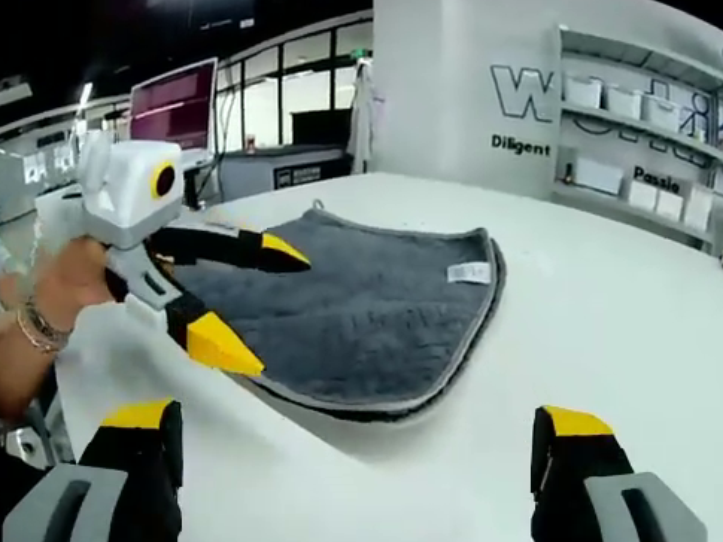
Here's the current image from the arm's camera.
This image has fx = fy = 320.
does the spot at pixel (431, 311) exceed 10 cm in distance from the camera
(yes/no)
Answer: Yes
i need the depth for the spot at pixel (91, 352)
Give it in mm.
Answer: 214 mm.
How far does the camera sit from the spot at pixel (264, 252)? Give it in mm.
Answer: I'd say 254 mm.
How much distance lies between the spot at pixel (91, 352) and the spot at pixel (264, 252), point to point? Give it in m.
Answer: Around 0.207 m.
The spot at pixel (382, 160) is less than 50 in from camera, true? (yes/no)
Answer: No
